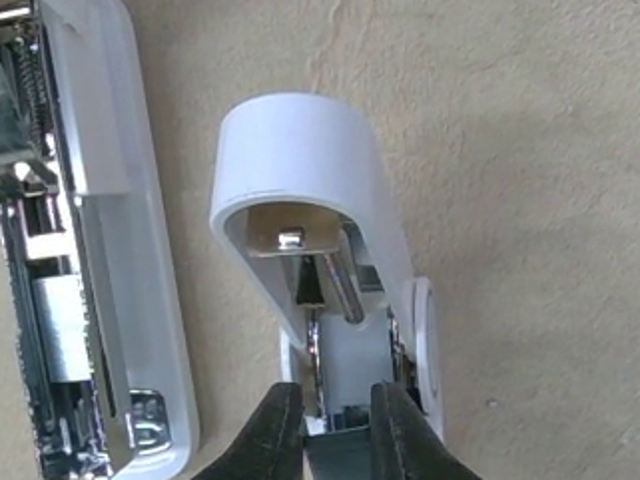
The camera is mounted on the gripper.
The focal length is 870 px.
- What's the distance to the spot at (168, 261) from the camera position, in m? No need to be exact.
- Looks like 0.18 m.
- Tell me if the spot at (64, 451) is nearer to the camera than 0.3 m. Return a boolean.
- True
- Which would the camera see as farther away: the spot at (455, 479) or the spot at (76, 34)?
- Looks like the spot at (76, 34).
